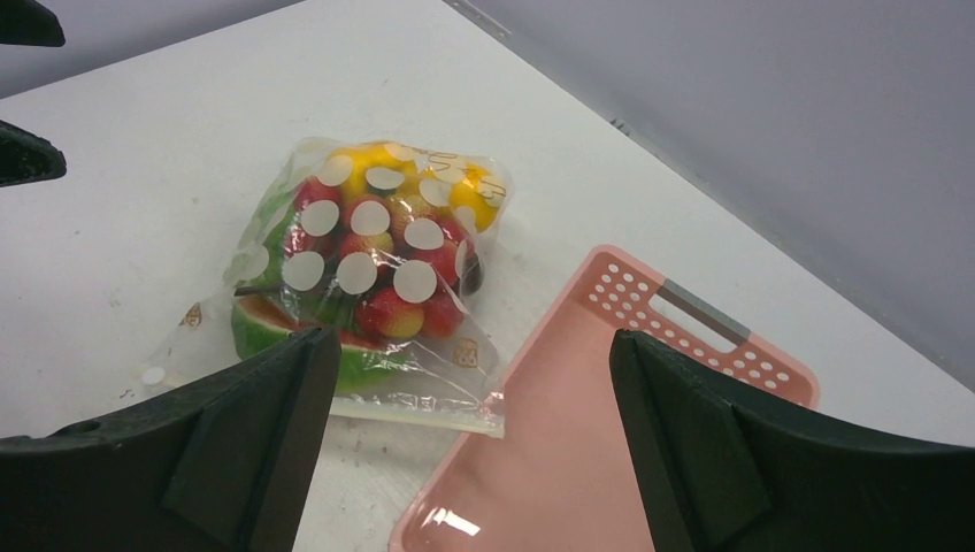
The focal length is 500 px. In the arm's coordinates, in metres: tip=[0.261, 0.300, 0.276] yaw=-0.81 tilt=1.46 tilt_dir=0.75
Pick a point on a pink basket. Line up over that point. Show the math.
Pink basket: at (526, 491)
Where the gripper would land: (428, 475)
Error right in the image ≈ 0.082 m
Error up in the image ≈ 0.008 m (measured parallel to the ground, though from here the point appears below the landing spot)
Image right, in the arm's axes = (cos(yaw), sin(yaw)) = (cos(-0.81), sin(-0.81)) = (0.689, -0.724)
Image up, in the arm's axes = (-sin(yaw), cos(yaw)) = (0.724, 0.689)
Move = error right × image right + error up × image up = 0.082 × (0.689, -0.724) + 0.008 × (0.724, 0.689) = (0.062, -0.054) m
Goal = tip + move = (0.261, 0.300) + (0.062, -0.054) = (0.323, 0.246) m
Length of the move = √(0.062² + (-0.054)²) = 0.082 m
Lined up already (within 0.02 m)? 0.082 ≥ 0.02, so no
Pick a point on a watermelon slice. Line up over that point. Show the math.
Watermelon slice: at (262, 324)
Where the gripper would land: (428, 475)
Error right in the image ≈ -0.122 m
Error up in the image ≈ 0.097 m
Image right, in the arm's axes = (cos(yaw), sin(yaw)) = (cos(-0.81), sin(-0.81)) = (0.689, -0.724)
Image up, in the arm's axes = (-sin(yaw), cos(yaw)) = (0.724, 0.689)
Move = error right × image right + error up × image up = -0.122 × (0.689, -0.724) + 0.097 × (0.724, 0.689) = (-0.014, 0.155) m
Goal = tip + move = (0.261, 0.300) + (-0.014, 0.155) = (0.247, 0.455) m
Length of the move = √((-0.014)² + 0.155²) = 0.156 m
Lined up already (within 0.02 m)? 0.156 ≥ 0.02, so no
